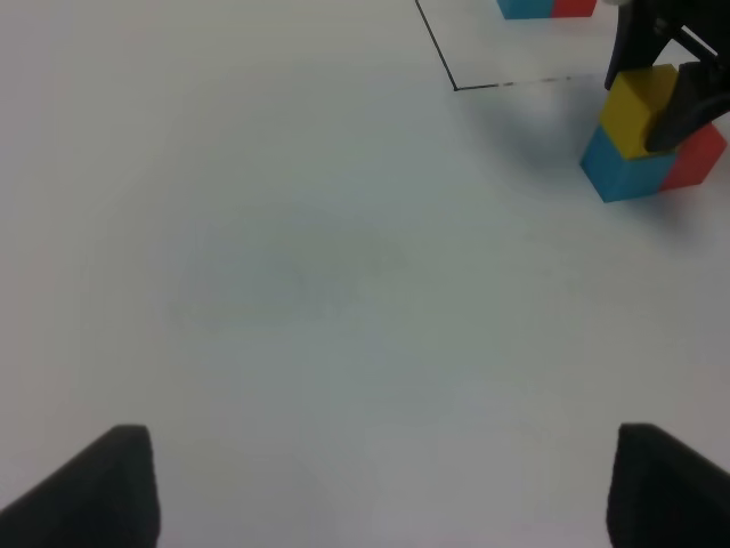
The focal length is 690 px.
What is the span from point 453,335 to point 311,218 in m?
0.114

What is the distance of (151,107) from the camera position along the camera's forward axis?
0.467 meters

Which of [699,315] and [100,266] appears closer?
[100,266]

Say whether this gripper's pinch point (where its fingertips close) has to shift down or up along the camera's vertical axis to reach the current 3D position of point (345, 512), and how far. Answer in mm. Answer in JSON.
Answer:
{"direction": "down", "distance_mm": 80}

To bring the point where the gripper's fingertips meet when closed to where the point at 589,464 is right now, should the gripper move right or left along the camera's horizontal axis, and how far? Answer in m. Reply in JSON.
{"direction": "right", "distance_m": 0.029}

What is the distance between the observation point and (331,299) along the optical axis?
0.396 m

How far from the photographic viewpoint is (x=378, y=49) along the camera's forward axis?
1.736ft

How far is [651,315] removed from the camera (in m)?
0.415

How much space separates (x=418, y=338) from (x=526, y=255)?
95 mm

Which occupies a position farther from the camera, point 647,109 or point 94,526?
point 647,109

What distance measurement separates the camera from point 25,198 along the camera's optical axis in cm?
41.3

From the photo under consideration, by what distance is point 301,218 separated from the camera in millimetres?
428

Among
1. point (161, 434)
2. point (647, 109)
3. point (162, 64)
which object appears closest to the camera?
point (161, 434)

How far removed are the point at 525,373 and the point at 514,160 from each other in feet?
0.540

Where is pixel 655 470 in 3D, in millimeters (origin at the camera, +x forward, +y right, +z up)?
(100, 40, -27)

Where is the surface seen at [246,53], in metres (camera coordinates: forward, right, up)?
(0.509, -0.091, 0.165)

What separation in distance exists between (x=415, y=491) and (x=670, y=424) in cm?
14.6

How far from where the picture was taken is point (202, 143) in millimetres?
454

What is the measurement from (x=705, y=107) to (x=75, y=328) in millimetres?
355

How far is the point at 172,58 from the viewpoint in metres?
0.497

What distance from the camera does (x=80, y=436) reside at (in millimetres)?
336

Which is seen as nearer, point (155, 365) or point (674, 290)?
point (155, 365)

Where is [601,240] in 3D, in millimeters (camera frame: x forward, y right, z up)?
(445, 147, 24)

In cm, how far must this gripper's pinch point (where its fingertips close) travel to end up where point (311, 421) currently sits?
23.6

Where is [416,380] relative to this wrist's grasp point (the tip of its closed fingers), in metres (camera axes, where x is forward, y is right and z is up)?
(0.249, 0.021, -0.025)

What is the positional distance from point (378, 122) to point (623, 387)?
0.238m

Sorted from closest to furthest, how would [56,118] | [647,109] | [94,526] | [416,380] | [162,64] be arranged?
[94,526]
[416,380]
[647,109]
[56,118]
[162,64]
